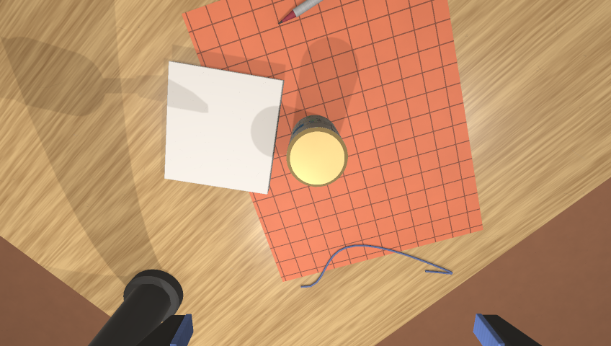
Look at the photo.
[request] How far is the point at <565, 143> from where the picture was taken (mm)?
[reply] About 452 mm.
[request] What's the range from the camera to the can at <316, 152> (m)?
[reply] 0.331 m, roughly.
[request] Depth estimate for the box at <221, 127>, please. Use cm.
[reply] About 42.0 cm.
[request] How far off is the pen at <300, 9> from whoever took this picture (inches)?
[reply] Maybe 15.5 in.
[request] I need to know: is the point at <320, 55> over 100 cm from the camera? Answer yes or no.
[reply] No.
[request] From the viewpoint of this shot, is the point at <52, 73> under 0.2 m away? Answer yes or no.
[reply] No.
